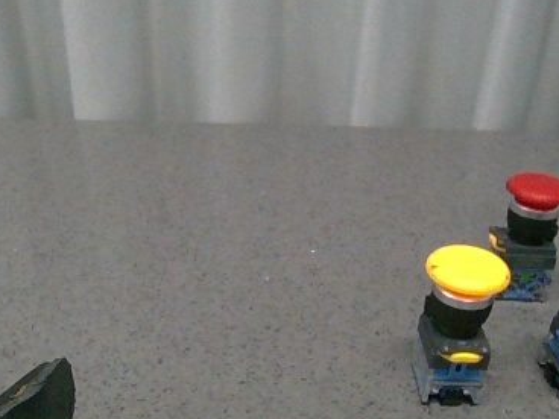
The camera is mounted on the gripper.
If you covered the right half of this photo with your hand, would most of the yellow button at column 465, row 270 still be visible? no
To push the red button at column 540, row 192 off the nearer of the photo's left and right edges, which side of it do I poke, right or left? left
